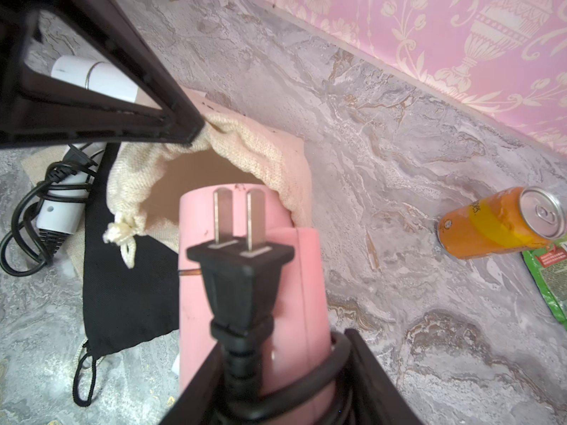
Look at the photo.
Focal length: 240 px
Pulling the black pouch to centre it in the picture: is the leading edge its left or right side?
right
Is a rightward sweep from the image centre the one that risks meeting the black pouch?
no
